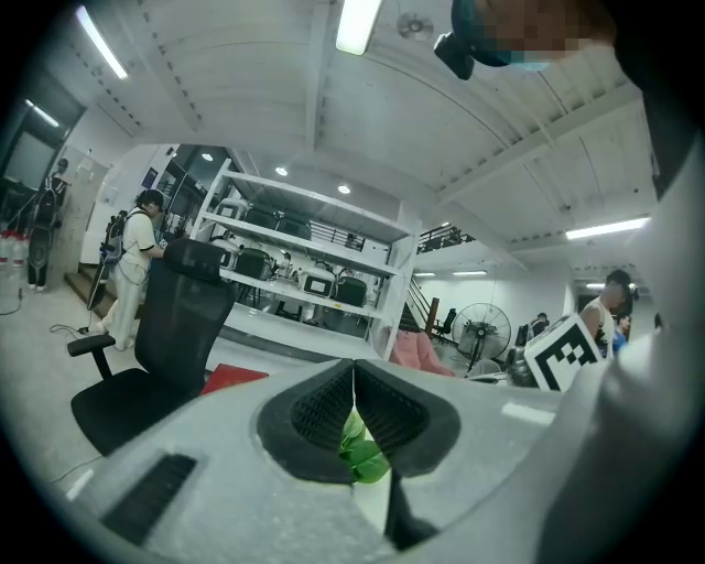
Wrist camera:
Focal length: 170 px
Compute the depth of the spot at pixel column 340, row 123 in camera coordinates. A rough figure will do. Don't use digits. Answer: five feet
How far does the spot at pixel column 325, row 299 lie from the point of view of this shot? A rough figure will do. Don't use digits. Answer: five feet
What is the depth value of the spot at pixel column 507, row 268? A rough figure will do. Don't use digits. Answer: twelve feet
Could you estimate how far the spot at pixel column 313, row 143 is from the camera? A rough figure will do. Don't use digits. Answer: six feet
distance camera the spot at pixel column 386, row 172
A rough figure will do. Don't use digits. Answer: seven feet
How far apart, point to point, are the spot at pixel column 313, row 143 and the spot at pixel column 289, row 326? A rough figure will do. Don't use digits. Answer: seven feet
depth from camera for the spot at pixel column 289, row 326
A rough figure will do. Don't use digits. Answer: five feet
